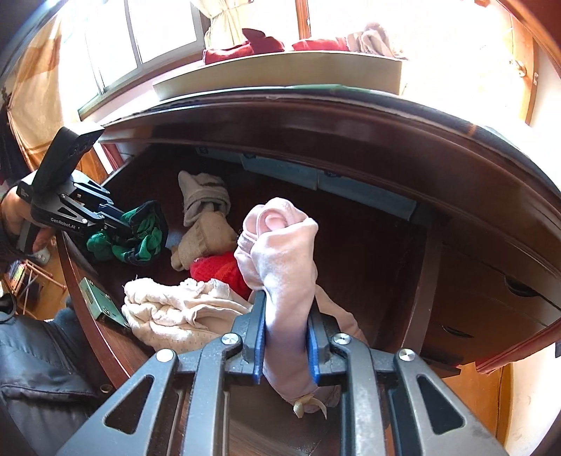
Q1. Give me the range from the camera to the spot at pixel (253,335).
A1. about 8.1 centimetres

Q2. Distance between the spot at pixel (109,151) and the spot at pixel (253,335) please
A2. about 67.4 centimetres

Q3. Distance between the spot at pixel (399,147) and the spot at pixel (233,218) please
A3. about 19.0 centimetres

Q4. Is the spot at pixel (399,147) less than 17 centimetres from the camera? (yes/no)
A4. yes

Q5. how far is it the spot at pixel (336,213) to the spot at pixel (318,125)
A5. about 12.9 centimetres

